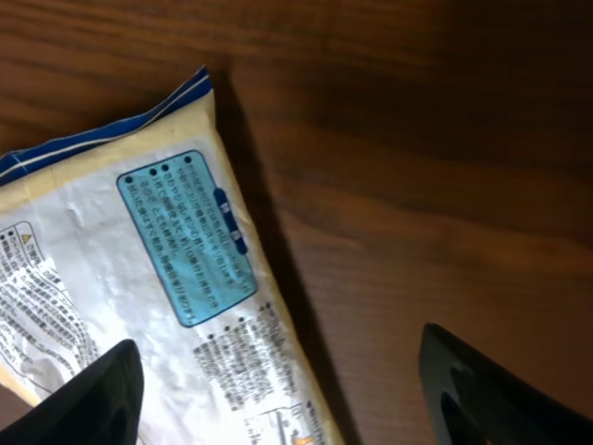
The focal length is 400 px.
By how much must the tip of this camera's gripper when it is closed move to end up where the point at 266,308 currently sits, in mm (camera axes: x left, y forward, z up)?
(5, 59, 1)

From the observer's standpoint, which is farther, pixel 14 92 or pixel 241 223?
pixel 14 92

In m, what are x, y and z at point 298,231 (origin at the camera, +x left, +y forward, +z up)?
(0.000, 0.183, -0.004)

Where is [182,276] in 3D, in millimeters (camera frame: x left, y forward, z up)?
(42, 143, -19)

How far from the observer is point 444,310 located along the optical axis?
0.187 meters

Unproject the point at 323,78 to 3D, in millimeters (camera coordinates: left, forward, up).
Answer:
(-11, 177, 63)

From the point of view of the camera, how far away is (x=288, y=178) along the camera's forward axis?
0.180 meters

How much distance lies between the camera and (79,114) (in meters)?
0.176

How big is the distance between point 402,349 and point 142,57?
0.177 meters

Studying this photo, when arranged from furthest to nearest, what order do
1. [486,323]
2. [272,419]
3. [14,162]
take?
[486,323]
[272,419]
[14,162]

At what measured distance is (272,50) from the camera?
0.176 m

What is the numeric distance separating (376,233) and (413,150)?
1.57 inches

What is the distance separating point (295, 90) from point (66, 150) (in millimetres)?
97

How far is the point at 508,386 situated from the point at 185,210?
109 mm

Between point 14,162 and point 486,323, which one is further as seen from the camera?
point 486,323

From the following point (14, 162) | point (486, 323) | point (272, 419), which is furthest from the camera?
point (486, 323)

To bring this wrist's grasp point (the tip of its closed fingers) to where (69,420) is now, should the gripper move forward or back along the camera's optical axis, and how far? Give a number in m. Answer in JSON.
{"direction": "back", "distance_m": 0.033}

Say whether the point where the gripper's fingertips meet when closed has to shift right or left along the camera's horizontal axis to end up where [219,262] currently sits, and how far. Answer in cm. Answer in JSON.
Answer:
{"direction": "left", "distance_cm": 2.2}

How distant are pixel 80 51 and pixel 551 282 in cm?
23.6

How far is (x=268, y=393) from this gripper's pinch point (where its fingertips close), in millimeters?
73

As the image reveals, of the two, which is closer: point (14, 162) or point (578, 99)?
point (14, 162)

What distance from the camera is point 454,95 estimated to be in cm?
17.9

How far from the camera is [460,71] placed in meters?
0.178

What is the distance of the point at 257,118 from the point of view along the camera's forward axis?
0.178 meters

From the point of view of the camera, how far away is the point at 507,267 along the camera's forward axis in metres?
0.186

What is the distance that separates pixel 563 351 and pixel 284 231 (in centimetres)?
13.8

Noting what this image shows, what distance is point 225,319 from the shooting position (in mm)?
149
